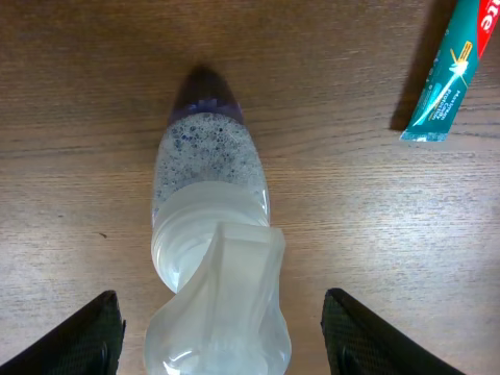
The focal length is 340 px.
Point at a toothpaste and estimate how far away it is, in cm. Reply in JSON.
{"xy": [476, 15], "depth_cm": 18.3}
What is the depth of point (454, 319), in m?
0.317
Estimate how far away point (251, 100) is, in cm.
21.6
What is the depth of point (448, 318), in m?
0.317
